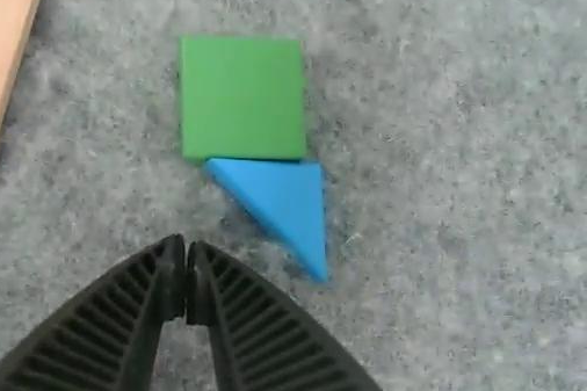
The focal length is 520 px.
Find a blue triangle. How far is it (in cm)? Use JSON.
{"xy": [280, 203], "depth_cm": 14.9}
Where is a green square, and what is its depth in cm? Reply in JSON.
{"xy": [244, 99], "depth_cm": 15.0}
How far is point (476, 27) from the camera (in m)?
0.193
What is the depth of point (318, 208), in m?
0.152
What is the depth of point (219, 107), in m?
0.149
